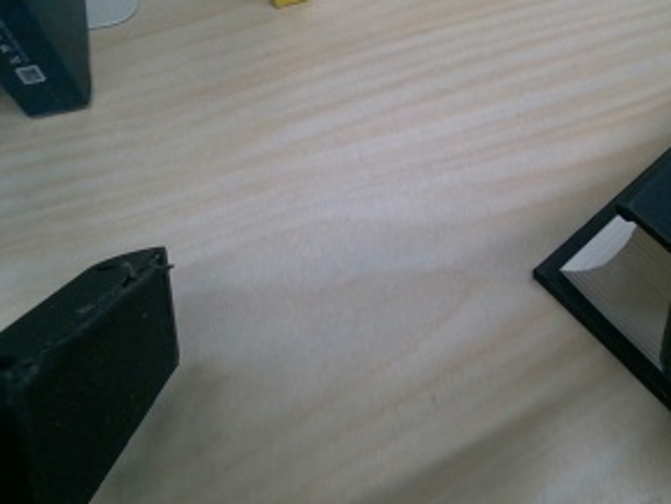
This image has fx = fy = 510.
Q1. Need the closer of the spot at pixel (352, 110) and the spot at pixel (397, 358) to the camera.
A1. spot at pixel (397, 358)

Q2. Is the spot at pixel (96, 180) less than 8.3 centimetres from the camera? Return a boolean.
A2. false

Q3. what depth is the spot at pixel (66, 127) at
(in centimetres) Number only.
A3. 13.5

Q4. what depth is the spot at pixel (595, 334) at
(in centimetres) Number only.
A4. 11.7

